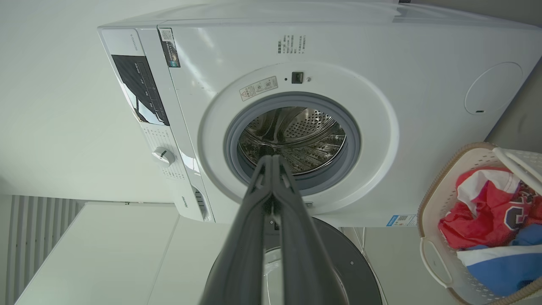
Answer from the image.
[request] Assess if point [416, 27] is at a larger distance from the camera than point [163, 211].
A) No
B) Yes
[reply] A)
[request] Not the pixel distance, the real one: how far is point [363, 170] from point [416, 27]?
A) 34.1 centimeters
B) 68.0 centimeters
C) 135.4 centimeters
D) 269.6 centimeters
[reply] A)
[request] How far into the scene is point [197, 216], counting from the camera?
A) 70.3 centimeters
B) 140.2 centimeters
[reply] A)
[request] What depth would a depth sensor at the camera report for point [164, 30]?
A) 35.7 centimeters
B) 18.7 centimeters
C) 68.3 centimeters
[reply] A)
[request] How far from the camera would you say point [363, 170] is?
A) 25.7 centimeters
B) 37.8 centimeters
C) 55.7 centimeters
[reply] C)
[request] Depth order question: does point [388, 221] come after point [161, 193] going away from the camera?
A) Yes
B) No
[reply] B)
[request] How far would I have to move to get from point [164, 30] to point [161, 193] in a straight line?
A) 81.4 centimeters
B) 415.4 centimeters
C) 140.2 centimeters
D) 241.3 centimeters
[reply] C)
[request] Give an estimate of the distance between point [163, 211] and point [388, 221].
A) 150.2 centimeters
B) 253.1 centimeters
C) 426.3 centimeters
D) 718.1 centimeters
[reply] A)
